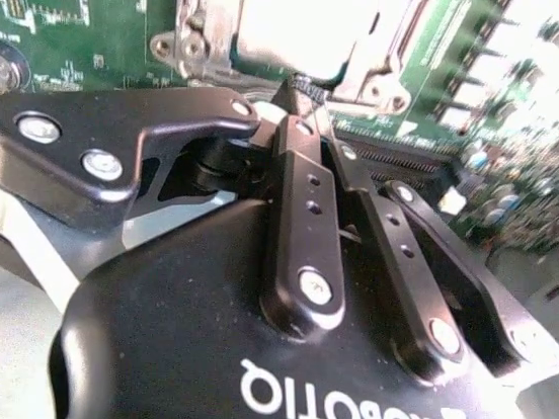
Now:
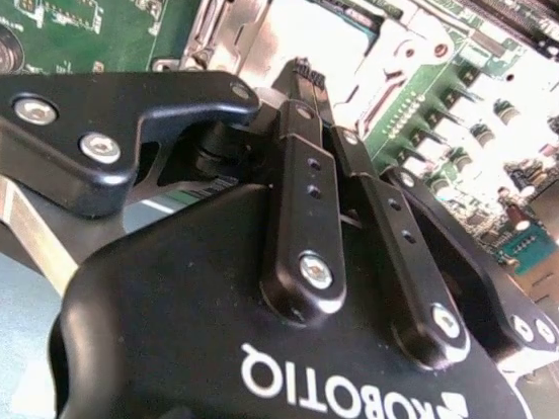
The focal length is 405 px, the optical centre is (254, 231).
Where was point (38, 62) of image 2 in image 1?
[43, 69]
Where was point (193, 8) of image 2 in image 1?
out of view
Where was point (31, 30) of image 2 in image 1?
[27, 38]
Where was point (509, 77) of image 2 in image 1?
out of view
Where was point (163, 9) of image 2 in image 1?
out of view
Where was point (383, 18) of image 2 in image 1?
out of view
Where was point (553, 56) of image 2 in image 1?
out of view
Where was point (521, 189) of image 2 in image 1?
out of view
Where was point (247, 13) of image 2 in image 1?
out of view
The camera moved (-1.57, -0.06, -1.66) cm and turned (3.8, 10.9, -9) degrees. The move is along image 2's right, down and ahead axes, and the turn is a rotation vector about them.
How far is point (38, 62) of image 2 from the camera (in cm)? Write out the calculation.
Same point in image 1: (43, 69)
Lens distortion: small
Without the rotation = (43, 69) rotated by (-3.8, -10.9, 9) degrees = (-28, 42)
Disparity in x = -28 - 38 = -66 px
Pixels from centre = -28 - 254 = -282 px
Depth = (focal length * move right - pixels from centre * move ahead) / disparity = (405 * (-1.57) - (-282) * (-1.66)) / (-66) = (-635.85 - 468.12) / (-66) = -1103.97 / (-66) = 16.7 cm
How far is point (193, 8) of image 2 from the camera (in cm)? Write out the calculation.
Same point in image 1: out of view, so can't triangulate
Depth by eye ~ 14.9 cm
